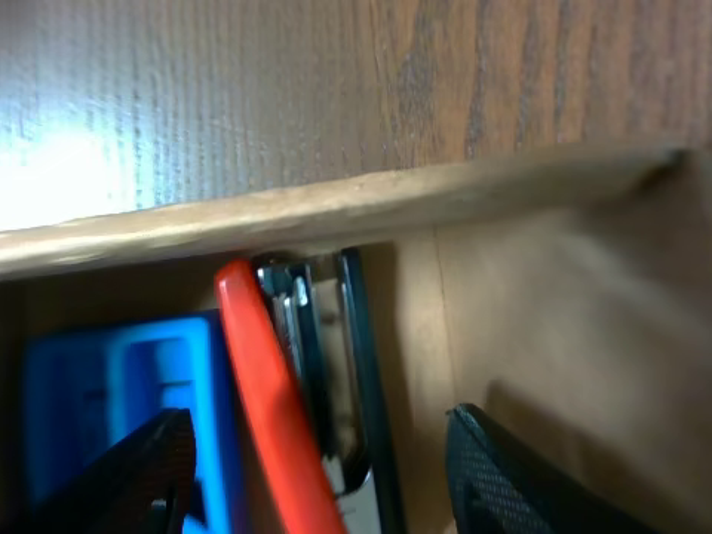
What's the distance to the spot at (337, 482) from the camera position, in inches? 5.5 in
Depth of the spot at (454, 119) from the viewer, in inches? 6.0 in
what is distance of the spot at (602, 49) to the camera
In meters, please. 0.155 m
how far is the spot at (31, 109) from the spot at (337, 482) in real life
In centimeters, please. 14.6 cm
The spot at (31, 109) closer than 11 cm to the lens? no
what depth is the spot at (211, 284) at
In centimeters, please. 14.2 cm
